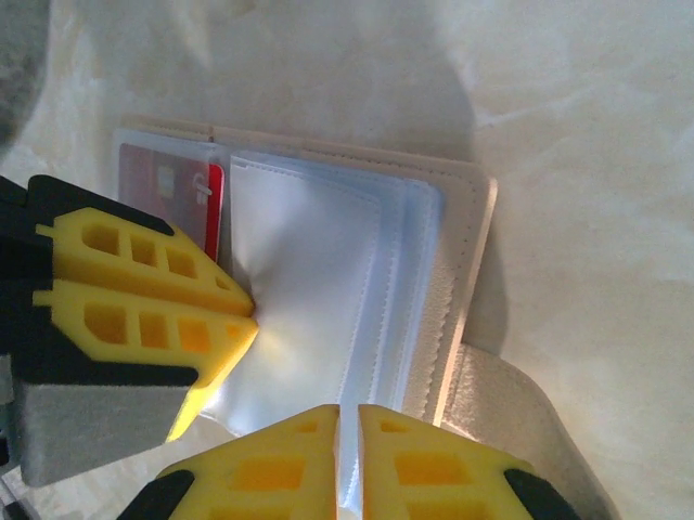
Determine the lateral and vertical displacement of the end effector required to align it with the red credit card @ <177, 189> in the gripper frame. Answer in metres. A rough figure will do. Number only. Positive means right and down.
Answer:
-0.07, -0.03
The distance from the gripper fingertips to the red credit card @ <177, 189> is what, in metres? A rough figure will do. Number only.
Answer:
0.12
